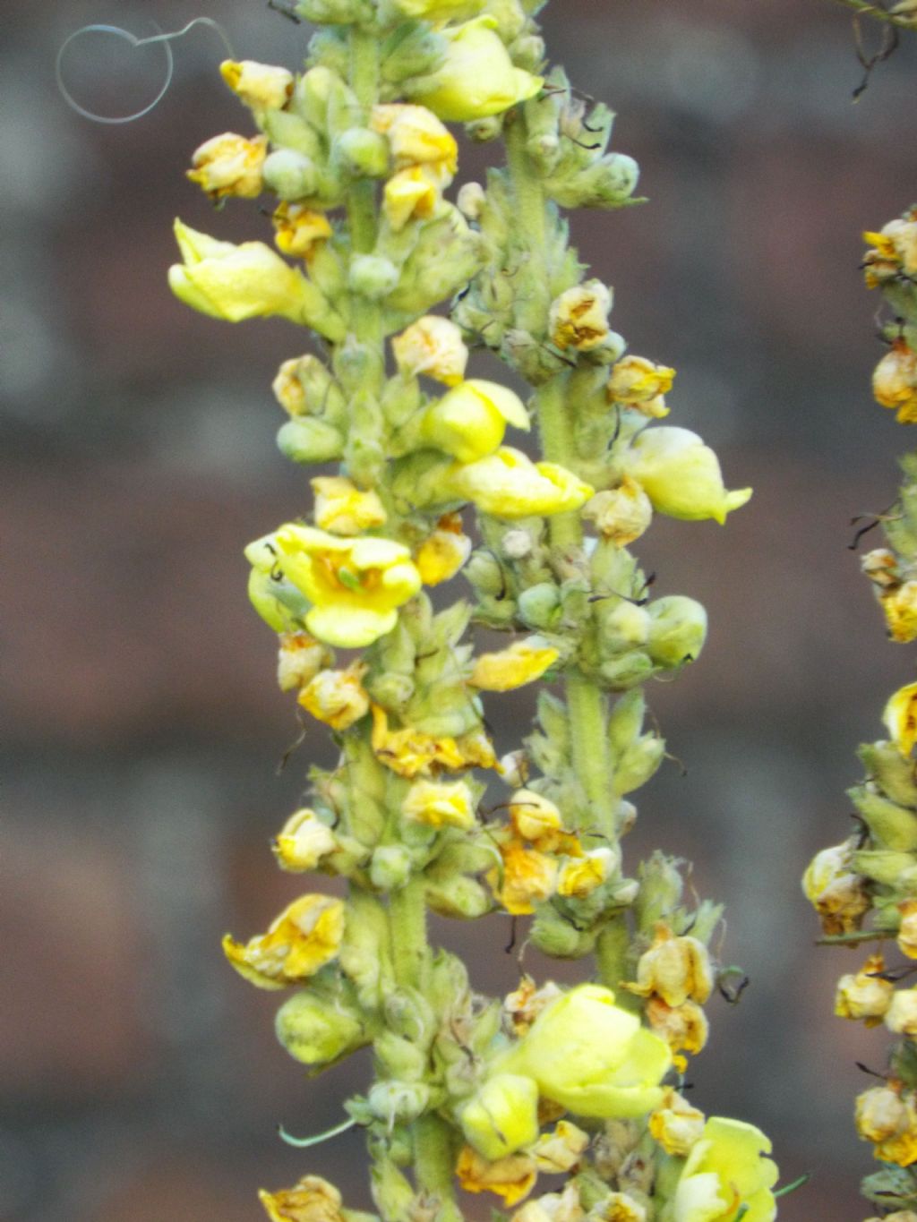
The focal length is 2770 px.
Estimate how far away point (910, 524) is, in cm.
39.7
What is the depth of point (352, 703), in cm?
35.3
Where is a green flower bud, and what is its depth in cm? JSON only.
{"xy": [318, 1028], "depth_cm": 36.3}
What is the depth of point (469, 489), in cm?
35.5
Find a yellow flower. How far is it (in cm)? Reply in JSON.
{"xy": [592, 1056], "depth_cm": 36.5}
